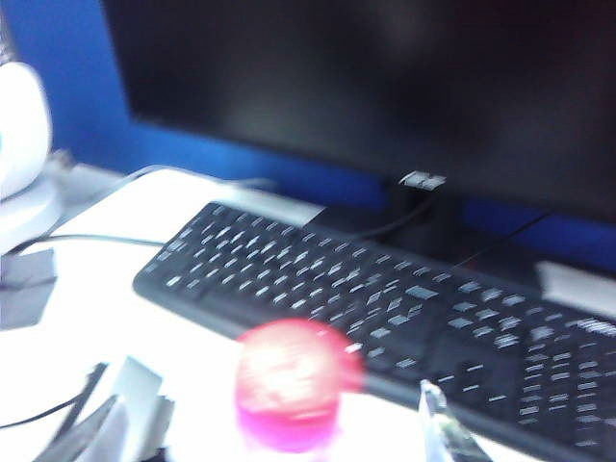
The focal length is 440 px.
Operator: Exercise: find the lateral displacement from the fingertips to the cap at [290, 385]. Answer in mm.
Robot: 3 mm to the right
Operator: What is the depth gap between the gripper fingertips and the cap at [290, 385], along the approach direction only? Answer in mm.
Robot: ~10 mm
